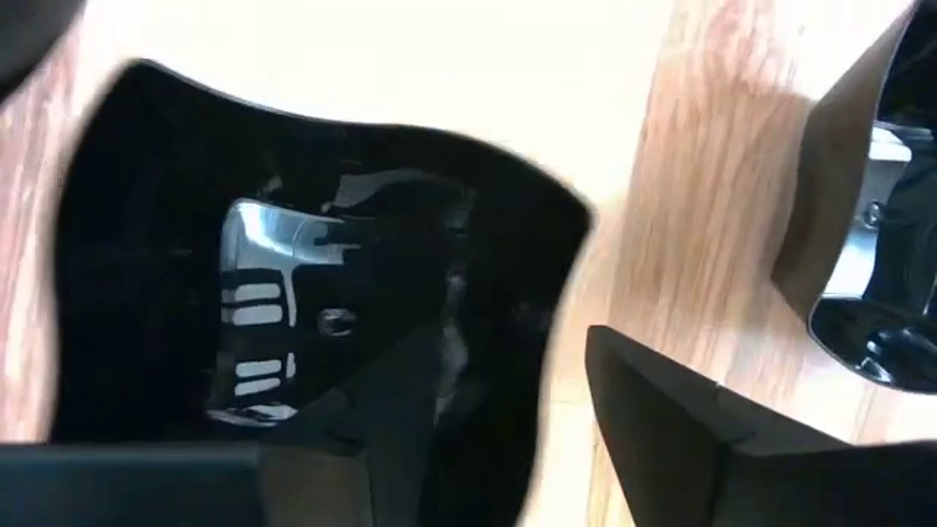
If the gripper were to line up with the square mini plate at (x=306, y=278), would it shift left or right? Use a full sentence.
To line up with the square mini plate at (x=306, y=278), the gripper must shift left.
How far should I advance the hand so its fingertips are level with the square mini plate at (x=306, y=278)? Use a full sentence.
Looking down the gripper's axis, the fingertips are behind the square mini plate at (x=306, y=278) by 0.9 centimetres.
